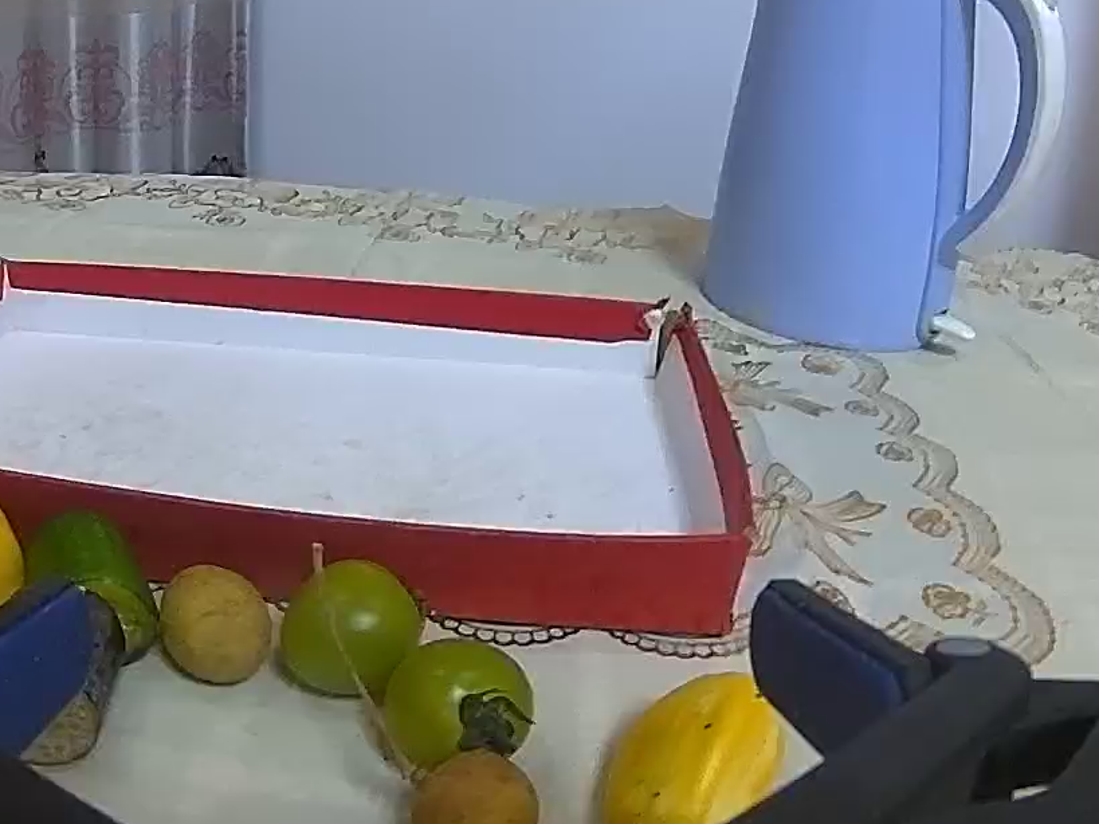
> Viewed from the camera, which direction does the yellow fruit at (x=693, y=760) move if it trades places with the tan fruit at (x=216, y=620): left or right?
Left
> Would a small pan to the left move the tan fruit at (x=216, y=620) closer to the edge of the picture?
No
